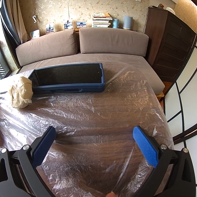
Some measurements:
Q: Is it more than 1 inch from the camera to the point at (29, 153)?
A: Yes
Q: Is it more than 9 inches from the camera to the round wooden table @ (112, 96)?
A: No
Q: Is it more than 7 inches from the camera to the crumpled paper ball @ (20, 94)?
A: No
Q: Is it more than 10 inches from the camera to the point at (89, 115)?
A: No
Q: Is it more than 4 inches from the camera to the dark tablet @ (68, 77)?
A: Yes
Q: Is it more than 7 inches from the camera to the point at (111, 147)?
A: No
